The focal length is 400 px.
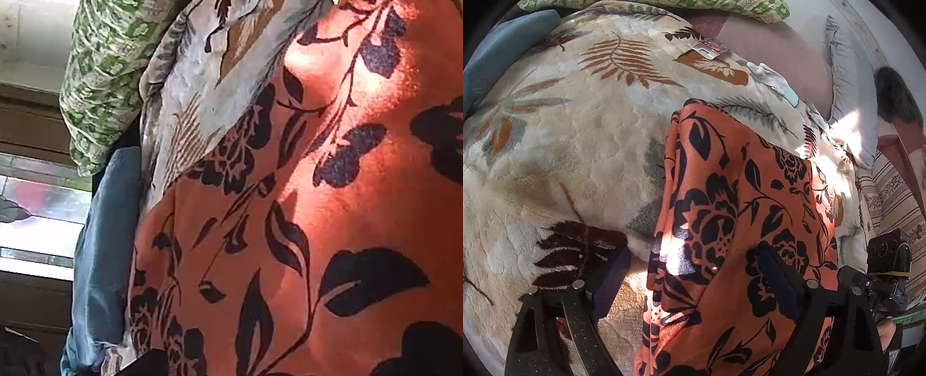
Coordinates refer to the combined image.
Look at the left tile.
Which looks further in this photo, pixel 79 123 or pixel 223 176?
pixel 79 123

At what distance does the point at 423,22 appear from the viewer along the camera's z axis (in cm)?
11.3

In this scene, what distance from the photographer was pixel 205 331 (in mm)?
162

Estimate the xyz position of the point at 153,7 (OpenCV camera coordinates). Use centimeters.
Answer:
(-12.1, -26.0, 52.2)

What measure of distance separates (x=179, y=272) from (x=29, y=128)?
120.2 centimetres

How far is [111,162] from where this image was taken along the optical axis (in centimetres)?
67.0

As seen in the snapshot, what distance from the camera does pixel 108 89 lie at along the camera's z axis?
643 mm

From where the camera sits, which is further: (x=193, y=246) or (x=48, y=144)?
(x=48, y=144)

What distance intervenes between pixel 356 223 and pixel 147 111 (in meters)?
0.61

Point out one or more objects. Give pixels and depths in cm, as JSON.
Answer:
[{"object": "garment", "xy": [345, 255], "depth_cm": 9.6}]

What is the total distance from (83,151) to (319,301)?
700 mm

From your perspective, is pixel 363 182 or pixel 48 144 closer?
pixel 363 182

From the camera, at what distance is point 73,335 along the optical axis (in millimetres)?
678

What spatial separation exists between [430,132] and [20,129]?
133.1cm

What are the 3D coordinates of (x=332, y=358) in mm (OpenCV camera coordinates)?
(24, 41, 89)

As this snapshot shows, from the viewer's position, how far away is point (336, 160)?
114mm

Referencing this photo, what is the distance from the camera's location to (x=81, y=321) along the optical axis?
608 mm

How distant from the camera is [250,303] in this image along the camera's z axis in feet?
0.45
